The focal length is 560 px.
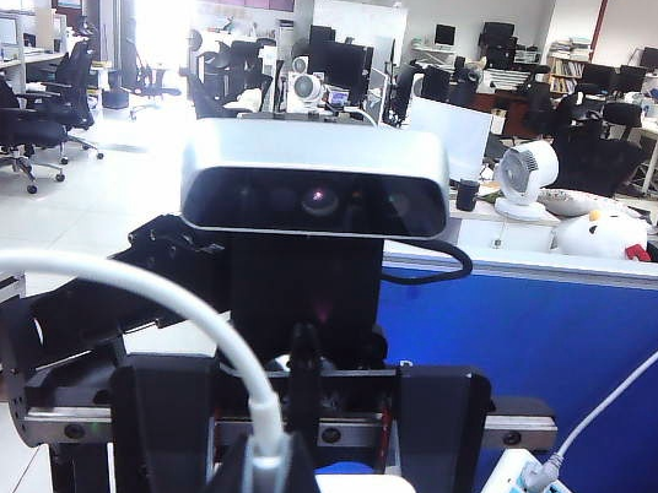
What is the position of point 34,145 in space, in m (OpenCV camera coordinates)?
(-2.224, -0.767, 4.188)

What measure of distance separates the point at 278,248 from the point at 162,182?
447.5 cm

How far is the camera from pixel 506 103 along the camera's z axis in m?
6.121

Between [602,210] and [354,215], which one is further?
[602,210]

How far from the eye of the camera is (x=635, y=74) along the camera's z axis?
5738 millimetres

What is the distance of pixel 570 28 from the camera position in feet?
19.334

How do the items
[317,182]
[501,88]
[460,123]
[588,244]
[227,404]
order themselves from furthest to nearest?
[501,88] → [460,123] → [588,244] → [227,404] → [317,182]

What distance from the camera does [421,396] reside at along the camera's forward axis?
163 millimetres

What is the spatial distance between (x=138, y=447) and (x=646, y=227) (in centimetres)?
255.7

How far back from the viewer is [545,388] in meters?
0.708

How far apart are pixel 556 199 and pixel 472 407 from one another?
8.213ft

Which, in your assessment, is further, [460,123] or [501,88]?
[501,88]

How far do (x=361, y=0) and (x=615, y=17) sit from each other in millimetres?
2676

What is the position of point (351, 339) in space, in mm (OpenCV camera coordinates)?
(8, 31, 187)

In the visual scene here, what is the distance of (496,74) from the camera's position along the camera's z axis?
19.819 ft

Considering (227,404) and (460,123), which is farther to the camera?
(460,123)

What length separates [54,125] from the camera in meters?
4.236

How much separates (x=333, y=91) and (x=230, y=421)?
11.815ft

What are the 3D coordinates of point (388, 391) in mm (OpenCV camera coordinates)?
(19, 46, 178)

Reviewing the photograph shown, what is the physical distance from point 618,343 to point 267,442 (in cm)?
70.8

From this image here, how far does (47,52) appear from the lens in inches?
199.63

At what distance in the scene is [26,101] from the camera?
442.6 centimetres

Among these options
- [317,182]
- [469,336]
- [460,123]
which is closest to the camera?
[317,182]
